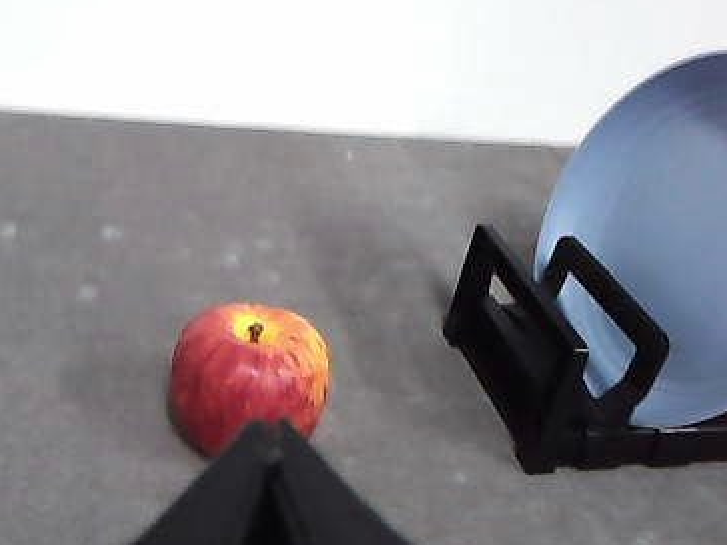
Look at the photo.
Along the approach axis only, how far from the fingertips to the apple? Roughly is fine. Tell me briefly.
Roughly 25 cm.
